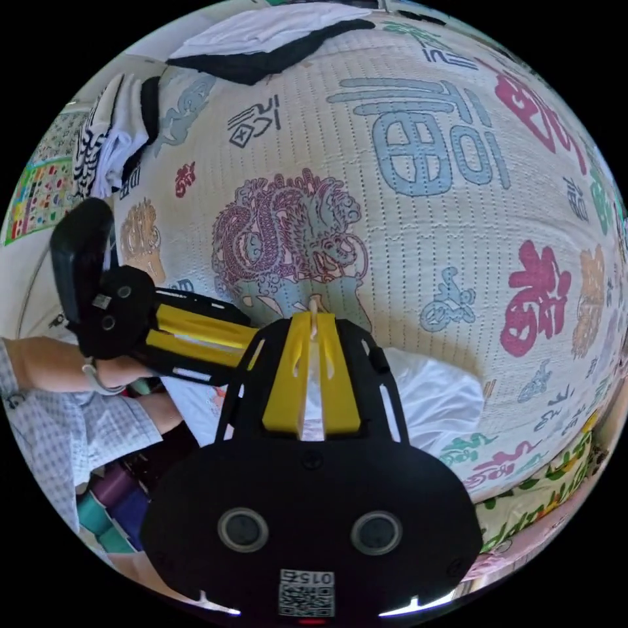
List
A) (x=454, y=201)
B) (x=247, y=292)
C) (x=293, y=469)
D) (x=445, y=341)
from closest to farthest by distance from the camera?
(x=293, y=469) < (x=454, y=201) < (x=445, y=341) < (x=247, y=292)

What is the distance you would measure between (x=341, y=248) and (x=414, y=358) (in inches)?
4.92

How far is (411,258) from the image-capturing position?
0.14 metres

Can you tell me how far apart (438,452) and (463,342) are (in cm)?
19.0

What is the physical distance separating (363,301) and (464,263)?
10.0cm

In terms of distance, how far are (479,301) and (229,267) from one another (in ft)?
0.85

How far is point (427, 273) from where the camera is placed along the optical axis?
13.5cm

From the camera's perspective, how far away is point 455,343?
147 mm

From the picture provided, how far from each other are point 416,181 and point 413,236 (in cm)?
4.9

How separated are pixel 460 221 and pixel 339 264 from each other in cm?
11.6

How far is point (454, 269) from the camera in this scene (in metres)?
0.13

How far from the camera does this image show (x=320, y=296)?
6.73 inches

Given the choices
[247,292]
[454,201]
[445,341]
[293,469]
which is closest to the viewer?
[293,469]

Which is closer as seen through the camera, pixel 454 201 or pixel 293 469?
pixel 293 469

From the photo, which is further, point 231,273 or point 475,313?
point 231,273

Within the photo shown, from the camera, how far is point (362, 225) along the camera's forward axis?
0.14 meters

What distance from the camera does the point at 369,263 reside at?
0.492 ft

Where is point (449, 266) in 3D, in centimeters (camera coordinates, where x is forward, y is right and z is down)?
(12.9, 11.4, -4.5)

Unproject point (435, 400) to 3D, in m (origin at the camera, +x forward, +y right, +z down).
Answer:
(0.171, 0.135, 0.091)

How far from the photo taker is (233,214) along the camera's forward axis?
0.539 ft

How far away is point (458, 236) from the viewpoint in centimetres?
11.9

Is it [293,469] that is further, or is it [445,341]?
[445,341]

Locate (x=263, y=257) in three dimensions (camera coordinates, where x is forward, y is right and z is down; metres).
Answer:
(0.175, -0.053, -0.063)
